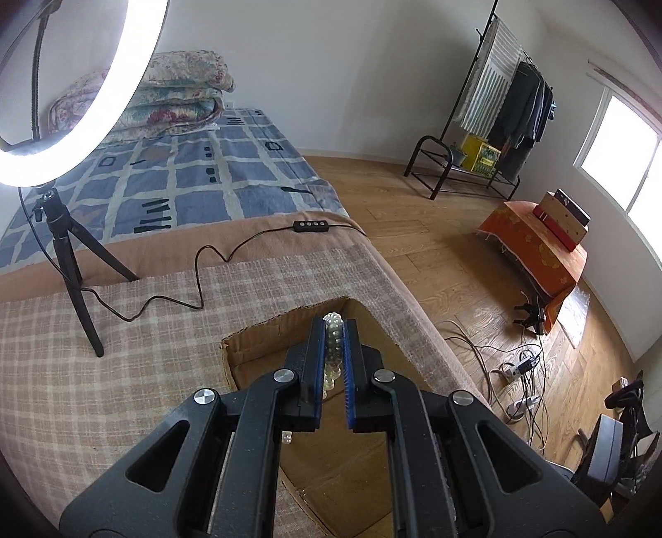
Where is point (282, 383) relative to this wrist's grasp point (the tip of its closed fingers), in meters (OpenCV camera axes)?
(-0.015, 0.002, -0.061)

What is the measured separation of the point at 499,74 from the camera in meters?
1.141

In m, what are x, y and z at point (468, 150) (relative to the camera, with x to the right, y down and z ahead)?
(1.060, -0.864, 1.654)

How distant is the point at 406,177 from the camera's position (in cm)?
177.9

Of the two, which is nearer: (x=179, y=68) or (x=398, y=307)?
(x=398, y=307)

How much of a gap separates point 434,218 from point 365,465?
142.4 centimetres

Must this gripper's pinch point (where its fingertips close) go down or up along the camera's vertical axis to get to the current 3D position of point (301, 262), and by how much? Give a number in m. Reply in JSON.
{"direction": "up", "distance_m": 0.033}

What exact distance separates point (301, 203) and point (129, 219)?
0.386m

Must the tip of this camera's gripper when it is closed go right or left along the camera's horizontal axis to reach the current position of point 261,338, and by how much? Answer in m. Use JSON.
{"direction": "left", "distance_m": 0.075}

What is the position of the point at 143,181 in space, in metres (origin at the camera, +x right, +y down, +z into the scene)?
(-0.475, -0.202, 0.492)

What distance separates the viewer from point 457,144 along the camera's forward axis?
1.704 m

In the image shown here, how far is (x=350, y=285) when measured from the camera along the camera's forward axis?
1.322ft

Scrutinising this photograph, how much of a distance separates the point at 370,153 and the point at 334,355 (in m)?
1.898

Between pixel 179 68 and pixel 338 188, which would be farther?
pixel 338 188

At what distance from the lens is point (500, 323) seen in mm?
922

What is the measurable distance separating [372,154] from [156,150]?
1.539m

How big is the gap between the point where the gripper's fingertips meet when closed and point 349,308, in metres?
0.177

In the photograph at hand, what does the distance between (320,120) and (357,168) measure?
408 mm

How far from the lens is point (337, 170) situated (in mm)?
1522

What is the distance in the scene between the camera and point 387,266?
476 mm

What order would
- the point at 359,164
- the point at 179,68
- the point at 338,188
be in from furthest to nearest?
the point at 359,164, the point at 338,188, the point at 179,68

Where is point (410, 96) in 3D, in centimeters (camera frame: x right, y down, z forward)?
(56.6, -119.7, 151.1)

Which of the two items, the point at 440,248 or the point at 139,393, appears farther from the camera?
the point at 440,248

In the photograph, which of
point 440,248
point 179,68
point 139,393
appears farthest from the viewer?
point 440,248

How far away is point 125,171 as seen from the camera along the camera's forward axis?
497 millimetres

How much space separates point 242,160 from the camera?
0.666 metres

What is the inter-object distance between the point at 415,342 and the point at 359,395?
30.5cm
